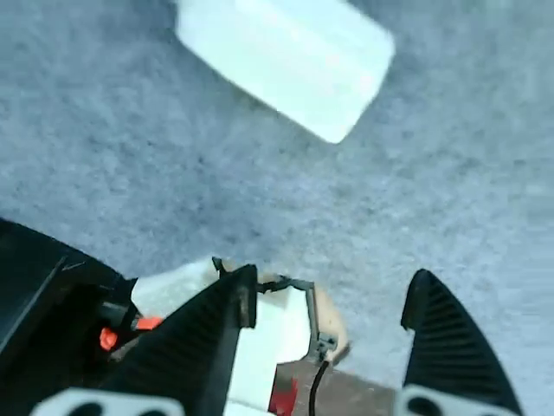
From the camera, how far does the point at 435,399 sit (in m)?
0.072

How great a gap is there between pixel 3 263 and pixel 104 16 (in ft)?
0.525

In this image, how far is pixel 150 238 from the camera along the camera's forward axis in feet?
0.630

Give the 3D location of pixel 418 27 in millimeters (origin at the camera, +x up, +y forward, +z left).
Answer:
(47, 101, -34)

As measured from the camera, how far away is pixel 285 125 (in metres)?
0.131

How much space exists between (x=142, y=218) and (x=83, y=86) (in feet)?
0.221

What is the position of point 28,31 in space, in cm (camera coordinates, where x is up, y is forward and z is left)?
(5.4, 11.9, 7.9)

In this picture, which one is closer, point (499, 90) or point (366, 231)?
point (499, 90)

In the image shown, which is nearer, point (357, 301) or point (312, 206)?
point (312, 206)

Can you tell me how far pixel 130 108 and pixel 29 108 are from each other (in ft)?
0.133

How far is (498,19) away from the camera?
0.317 ft

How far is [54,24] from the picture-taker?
116 millimetres

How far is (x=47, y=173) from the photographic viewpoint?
0.553 feet

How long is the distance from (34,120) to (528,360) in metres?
0.273

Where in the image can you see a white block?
[286, 57]

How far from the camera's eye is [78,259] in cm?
21.4

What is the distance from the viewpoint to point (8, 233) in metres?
0.207
